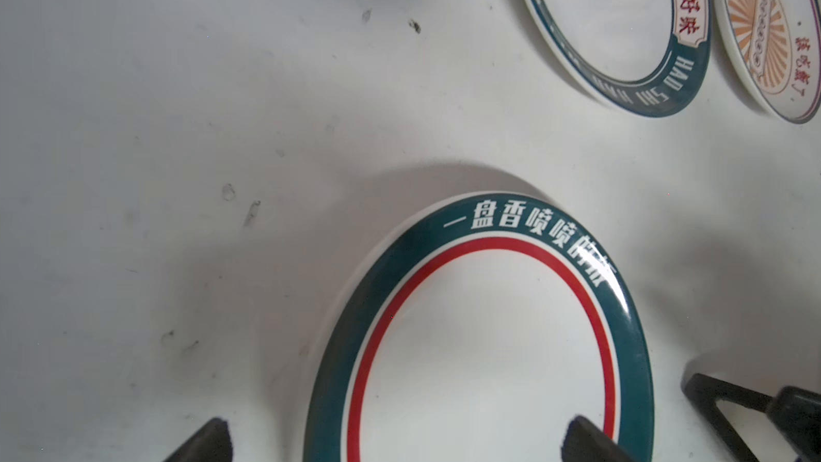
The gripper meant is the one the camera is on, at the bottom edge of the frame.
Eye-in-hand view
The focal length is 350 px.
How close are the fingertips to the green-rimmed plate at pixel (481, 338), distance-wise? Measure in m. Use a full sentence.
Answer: Measured from the fingertips, the green-rimmed plate at pixel (481, 338) is 0.081 meters away.
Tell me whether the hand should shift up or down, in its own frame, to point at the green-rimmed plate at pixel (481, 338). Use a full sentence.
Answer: In the gripper's frame, the vertical direction toward the green-rimmed plate at pixel (481, 338) is down.
